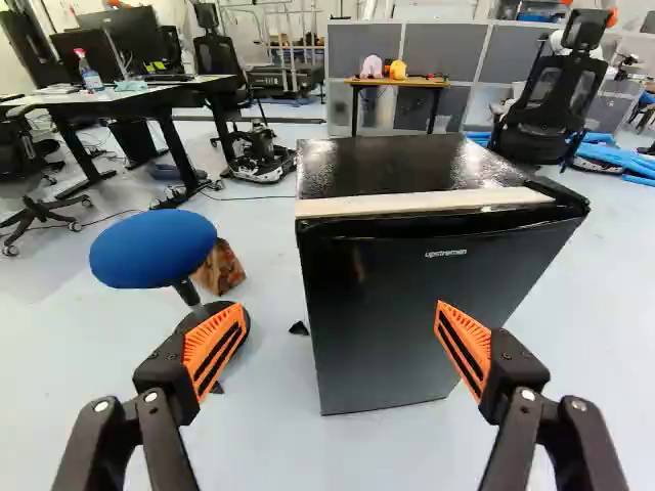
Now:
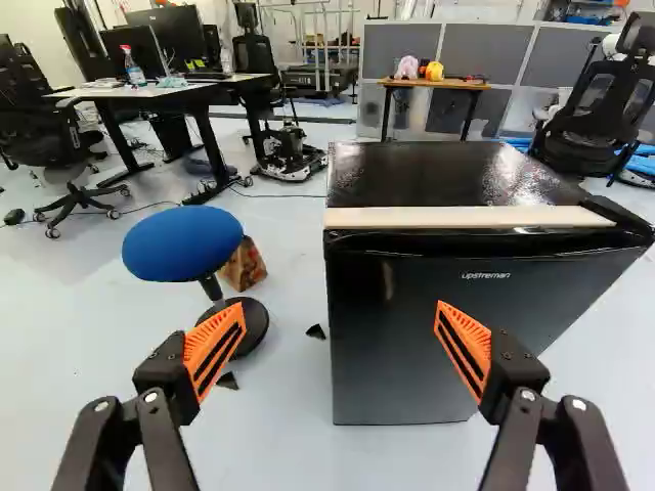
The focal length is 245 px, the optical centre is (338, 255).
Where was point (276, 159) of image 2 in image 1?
[247, 160]
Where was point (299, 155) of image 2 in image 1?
[270, 156]
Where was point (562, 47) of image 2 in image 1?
[514, 44]
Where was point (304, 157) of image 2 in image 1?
[275, 157]
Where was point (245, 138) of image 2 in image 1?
[212, 141]
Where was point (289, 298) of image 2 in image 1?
[269, 298]
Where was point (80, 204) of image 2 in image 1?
[38, 218]
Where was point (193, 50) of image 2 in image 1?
[153, 52]
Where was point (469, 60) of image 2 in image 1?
[430, 59]
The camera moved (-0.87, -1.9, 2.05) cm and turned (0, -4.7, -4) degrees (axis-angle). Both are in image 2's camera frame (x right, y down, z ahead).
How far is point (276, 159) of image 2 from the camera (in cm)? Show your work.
Same point in image 1: (247, 160)
Lens distortion: small
Without the rotation = (247, 160) rotated by (0, 4.7, 4) degrees = (276, 157)
Parallax in y = 157 - 159 = -2 px, too small to triangulate
Depth by eye ≈ 233.1 cm
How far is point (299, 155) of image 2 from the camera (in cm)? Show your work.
Same point in image 1: (270, 156)
Lens distortion: small
Without the rotation = (270, 156) rotated by (0, 4.7, 4) degrees = (298, 154)
Parallax in x = 298 - 299 = -1 px, too small to triangulate
Depth by eye ≈ 231.9 cm
